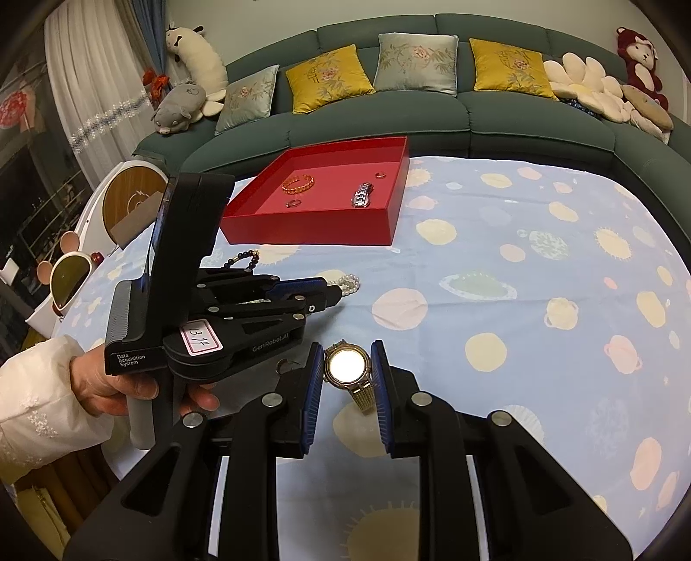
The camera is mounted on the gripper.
What distance is there between point column 247, row 310 and the gold watch at pixel column 348, row 366 (millimetres)? Answer in JSON.
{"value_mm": 73}
I'd like to know how much farther point column 197, row 130 is than the gold watch at pixel column 348, row 366 from where the camera is. In millimetres, please. Answer in JSON.
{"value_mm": 1111}
I'm trying to figure out if point column 260, row 233 or point column 247, row 310 is closer to the camera. Which? Answer in JSON.
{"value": "point column 247, row 310"}
How far apart are point column 197, row 130 and point column 303, row 58 in real space, point to point (millimetres)? Answer in JSON.
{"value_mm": 779}
Depth of point column 146, row 185 from the viewer (millimetres)? Answer in JSON.
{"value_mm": 1020}
Could you check which is nearer to the camera, point column 387, row 346 or point column 303, row 58? Answer in JSON.
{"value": "point column 387, row 346"}
